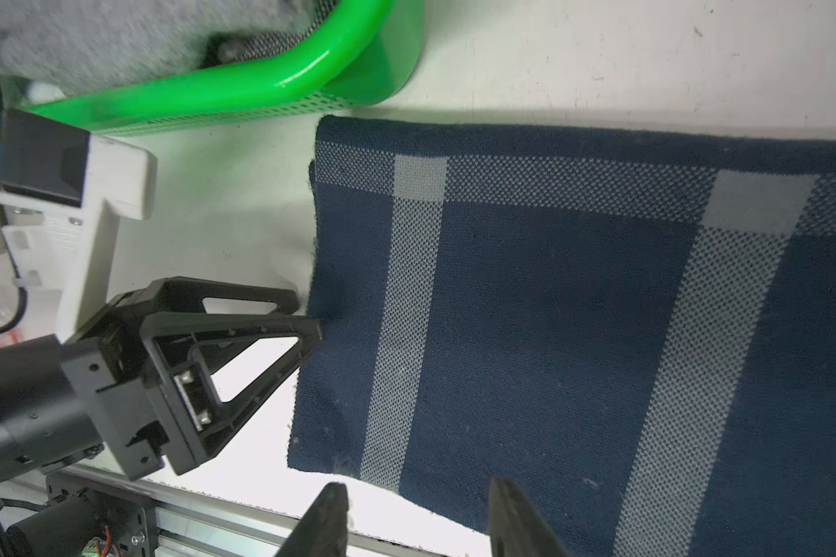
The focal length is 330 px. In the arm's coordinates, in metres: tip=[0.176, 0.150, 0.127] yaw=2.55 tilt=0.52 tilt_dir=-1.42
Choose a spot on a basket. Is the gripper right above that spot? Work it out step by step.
Basket: at (239, 86)
Going straight down, the gripper lands at: (452, 374)
Offset right in the image ≈ -0.081 m
Offset up in the image ≈ 0.129 m
Image right, in the arm's axes = (cos(yaw), sin(yaw)) = (cos(2.55), sin(2.55)) = (-0.830, 0.558)
Image up, in the arm's axes = (-sin(yaw), cos(yaw)) = (-0.558, -0.830)
Move = offset right × image right + offset up × image up = -0.081 × (-0.830, 0.558) + 0.129 × (-0.558, -0.830) = (-0.005, -0.152) m
Target = tip + move = (0.176, 0.150) + (-0.005, -0.152) = (0.171, -0.002) m
Length of the move = √((-0.005)² + (-0.152)²) = 0.152 m
Lined up (within 0.02 m)? 0.152 ≥ 0.02, so no
